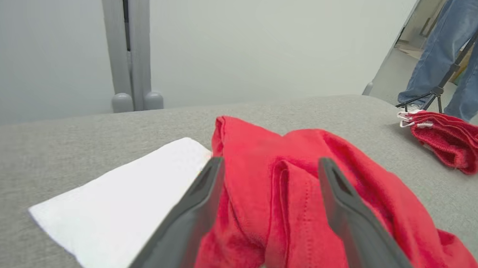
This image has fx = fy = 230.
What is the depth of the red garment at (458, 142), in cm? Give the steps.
Actual span ≈ 7.3 cm
Endpoints: (453, 167), (464, 121)
Span in pixels = √((464 - 453)² + (167 - 121)²) = 47 px
Distance = focal length × actual span / span in pixels = 230 × 7.3 / 47 = 35.7 cm
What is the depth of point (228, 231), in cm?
14.4
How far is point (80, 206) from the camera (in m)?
0.16
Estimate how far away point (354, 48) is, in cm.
83.8
